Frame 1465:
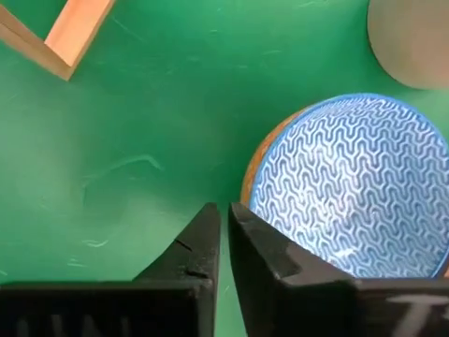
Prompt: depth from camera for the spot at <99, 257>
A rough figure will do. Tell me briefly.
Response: 7 inches or so.

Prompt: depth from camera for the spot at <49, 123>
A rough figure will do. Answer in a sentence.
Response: It's roughly 7 inches from the lens.

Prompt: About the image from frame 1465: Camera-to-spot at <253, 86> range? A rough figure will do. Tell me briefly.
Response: Roughly 8 inches.

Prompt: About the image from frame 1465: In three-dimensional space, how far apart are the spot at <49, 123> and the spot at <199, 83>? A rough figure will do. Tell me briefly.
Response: ~4 inches

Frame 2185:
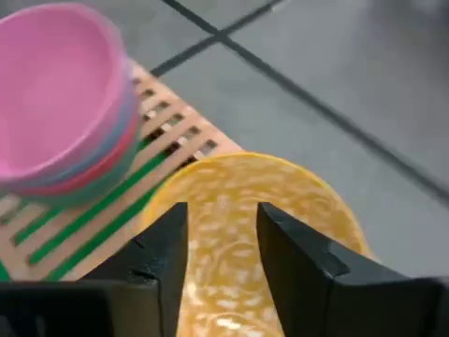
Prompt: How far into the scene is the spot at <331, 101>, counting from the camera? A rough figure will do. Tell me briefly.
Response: 68 inches, roughly.

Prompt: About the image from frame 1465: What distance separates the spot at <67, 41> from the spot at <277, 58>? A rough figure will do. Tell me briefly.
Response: Estimated: 5 inches.

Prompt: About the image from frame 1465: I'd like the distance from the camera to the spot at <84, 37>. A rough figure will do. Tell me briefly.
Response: About 6 inches.

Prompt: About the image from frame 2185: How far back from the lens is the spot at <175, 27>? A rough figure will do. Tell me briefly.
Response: 78 inches or so.

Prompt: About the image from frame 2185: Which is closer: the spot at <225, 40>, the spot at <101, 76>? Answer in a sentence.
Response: The spot at <101, 76> is closer to the camera.

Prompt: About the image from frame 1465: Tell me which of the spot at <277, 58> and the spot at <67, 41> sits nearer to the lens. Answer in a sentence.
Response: It looks like the spot at <67, 41> is nearer.

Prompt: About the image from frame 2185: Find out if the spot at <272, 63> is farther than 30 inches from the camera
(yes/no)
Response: Yes

